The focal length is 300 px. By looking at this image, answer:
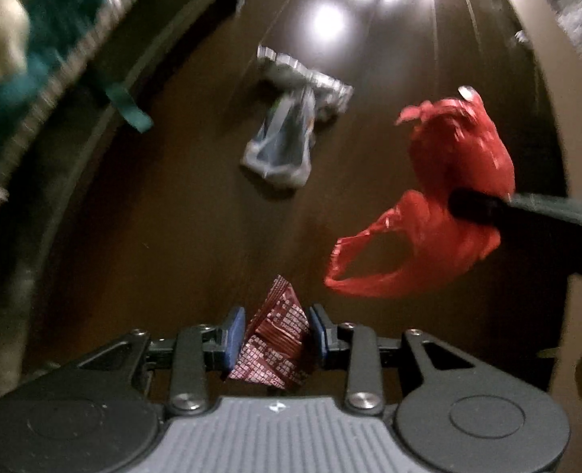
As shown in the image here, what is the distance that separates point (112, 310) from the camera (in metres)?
0.241

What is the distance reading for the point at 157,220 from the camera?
27.0 cm

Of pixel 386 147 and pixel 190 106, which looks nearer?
pixel 190 106

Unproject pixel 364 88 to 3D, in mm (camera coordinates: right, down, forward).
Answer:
(108, -216, 398)

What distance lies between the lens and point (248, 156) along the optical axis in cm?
30.3

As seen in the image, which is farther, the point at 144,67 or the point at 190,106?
the point at 190,106

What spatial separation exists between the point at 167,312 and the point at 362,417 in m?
0.243

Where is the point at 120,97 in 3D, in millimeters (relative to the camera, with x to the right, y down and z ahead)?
(-132, -109, 190)

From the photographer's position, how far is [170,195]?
0.278 meters

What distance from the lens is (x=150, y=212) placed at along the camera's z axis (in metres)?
0.269

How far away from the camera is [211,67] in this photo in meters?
0.323

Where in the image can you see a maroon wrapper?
[274,341]

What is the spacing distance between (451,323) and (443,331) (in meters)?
0.020

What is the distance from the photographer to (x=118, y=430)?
43mm

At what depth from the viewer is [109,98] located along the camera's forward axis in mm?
184

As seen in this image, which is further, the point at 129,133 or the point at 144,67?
the point at 129,133

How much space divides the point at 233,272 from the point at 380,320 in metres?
0.174
